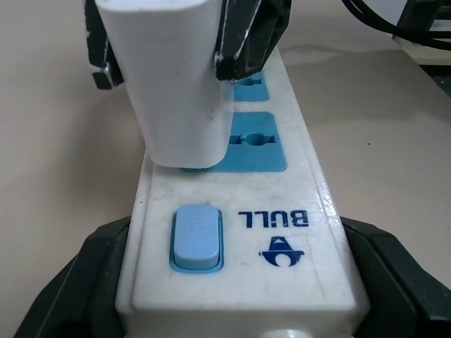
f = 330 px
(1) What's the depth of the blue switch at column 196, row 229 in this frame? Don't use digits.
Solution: Eight centimetres
